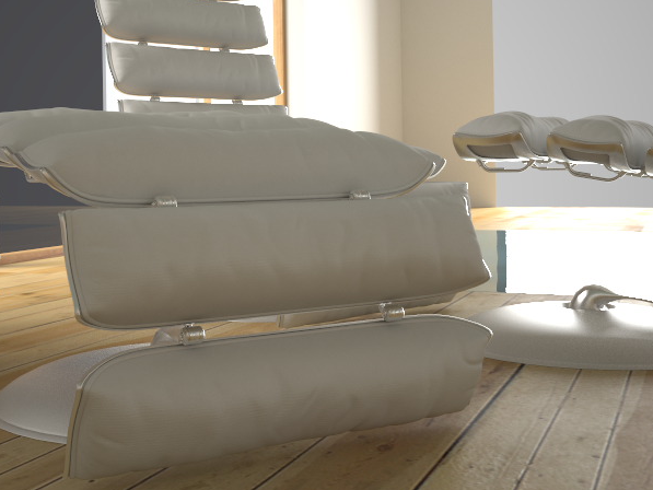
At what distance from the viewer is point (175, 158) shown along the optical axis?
115 centimetres

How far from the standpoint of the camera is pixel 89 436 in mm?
1010

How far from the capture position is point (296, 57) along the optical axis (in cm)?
591

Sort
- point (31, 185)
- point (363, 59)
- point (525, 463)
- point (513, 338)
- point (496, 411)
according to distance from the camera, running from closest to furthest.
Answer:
point (525, 463), point (496, 411), point (513, 338), point (31, 185), point (363, 59)

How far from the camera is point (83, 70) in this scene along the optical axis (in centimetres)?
398

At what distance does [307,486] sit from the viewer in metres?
1.07

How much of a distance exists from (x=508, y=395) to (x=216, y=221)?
2.02 ft

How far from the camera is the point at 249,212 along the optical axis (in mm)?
1103

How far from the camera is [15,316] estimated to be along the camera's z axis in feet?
7.41

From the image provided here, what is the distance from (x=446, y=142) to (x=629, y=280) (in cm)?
498

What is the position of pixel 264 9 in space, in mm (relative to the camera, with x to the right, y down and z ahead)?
(-369, -1403, 5677)

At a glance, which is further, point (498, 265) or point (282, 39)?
point (282, 39)

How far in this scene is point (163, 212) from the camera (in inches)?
41.2

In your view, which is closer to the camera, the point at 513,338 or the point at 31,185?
the point at 513,338

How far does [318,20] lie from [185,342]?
5259 millimetres

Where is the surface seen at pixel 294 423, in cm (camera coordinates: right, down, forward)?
(-4, 20, 113)

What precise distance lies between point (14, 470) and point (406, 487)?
44 centimetres

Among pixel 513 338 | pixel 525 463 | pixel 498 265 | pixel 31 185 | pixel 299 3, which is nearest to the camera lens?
pixel 525 463

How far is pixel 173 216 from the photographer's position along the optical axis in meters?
1.05

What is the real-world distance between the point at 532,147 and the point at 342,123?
4885 millimetres

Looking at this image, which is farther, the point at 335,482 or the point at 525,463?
the point at 525,463

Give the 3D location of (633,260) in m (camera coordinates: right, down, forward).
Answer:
(1.05, 0.05, 3.43)

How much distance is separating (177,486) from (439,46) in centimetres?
699
